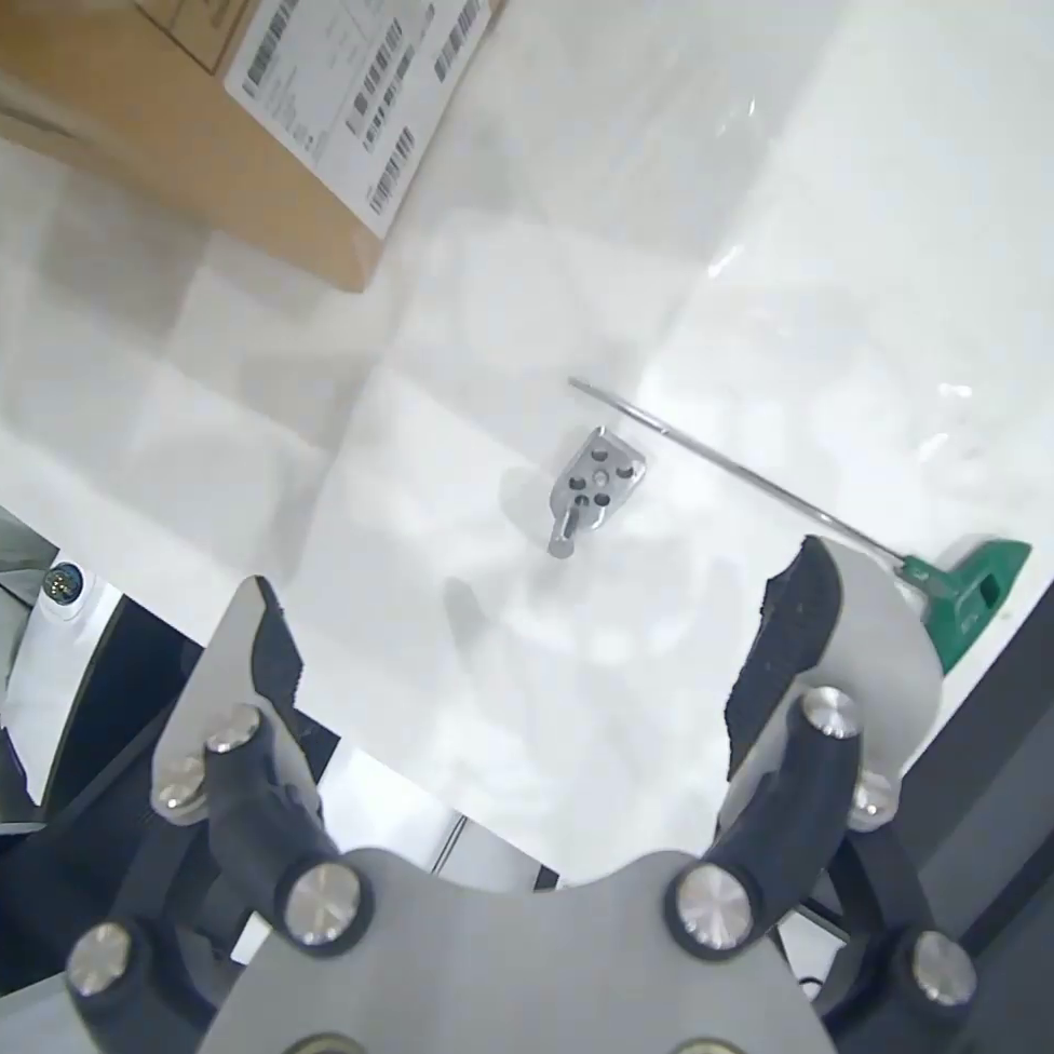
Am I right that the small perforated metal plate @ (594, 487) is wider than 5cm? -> No.
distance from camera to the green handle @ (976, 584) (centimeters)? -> 18.3cm.
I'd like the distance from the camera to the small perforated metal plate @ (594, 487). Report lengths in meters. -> 0.207m.
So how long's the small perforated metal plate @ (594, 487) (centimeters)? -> 5.0cm.
